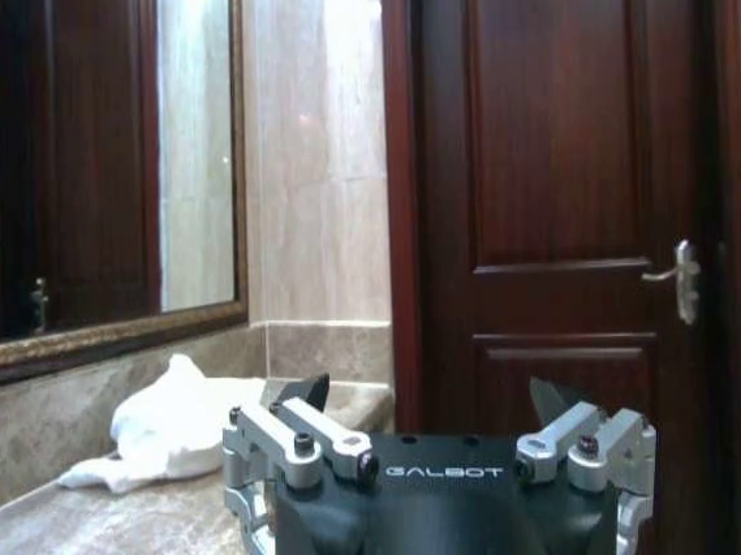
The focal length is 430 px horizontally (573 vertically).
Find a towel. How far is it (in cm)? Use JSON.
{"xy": [169, 442], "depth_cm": 64.9}
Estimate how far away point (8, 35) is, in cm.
147.2
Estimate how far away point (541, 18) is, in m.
1.096
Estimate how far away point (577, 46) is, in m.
1.071
